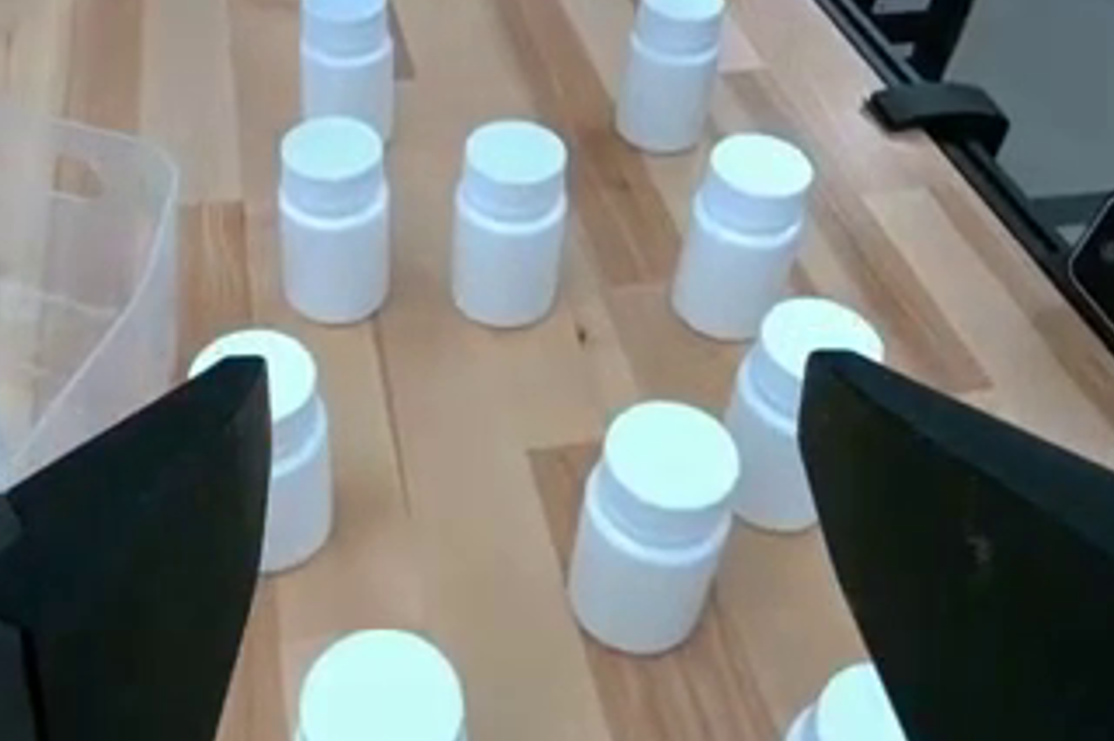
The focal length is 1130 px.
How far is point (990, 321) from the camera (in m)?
0.437
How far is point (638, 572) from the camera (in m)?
0.302
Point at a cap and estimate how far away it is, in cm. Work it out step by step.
Location: (513, 151)
Edges: (464, 170), (565, 170)
Span in pixels = 565 - 464 = 101 px
Physical span: about 3.5 cm
Depth = focal length * physical span / span in pixels = 1130 * 3.5 / 101 = 39.2 cm
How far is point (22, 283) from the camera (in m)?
0.435
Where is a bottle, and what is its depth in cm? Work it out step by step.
Location: (666, 474)
Edges: (581, 507), (722, 547)
Span in pixels = sqrt((722 - 581)^2 + (547 - 507)^2) = 147 px
Physical span: about 3.8 cm
Depth = focal length * physical span / span in pixels = 1130 * 3.8 / 147 = 29.2 cm
